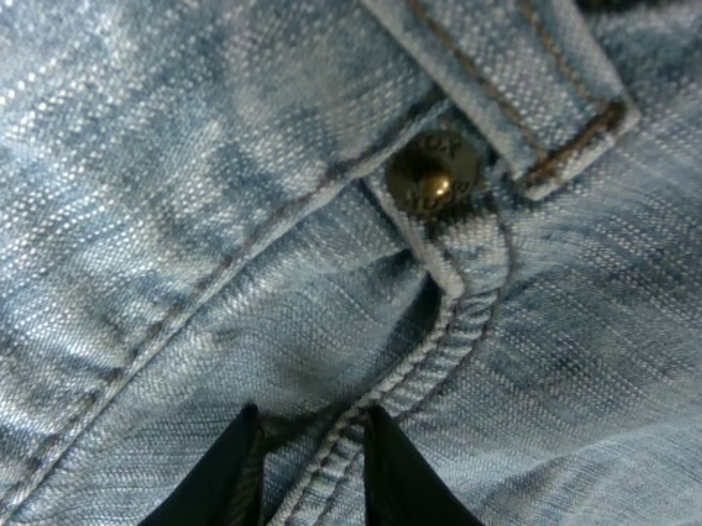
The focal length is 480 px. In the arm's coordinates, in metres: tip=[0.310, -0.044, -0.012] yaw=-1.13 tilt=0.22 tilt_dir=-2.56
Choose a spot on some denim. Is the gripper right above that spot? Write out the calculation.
Denim: at (142, 260)
Spot straight below the gripper: (312, 421)
Error right in the image ~ -0.028 m
Error up in the image ~ 0.036 m
Image right, in the arm's axes = (cos(yaw), sin(yaw)) = (cos(-1.13), sin(-1.13)) = (0.427, -0.904)
Image up, in the arm's axes = (-sin(yaw), cos(yaw)) = (0.904, 0.427)
Move = error right * image right + error up * image up = -0.028 * (0.427, -0.904) + 0.036 * (0.904, 0.427) = (0.021, 0.041) m
New position = tip + move = (0.310, -0.044) + (0.021, 0.041) = (0.331, -0.003) m
Distance to move = sqrt(0.021**2 + 0.041**2) = 0.046 m
Lined up (within 0.02 m)? 0.046 >= 0.02, so no
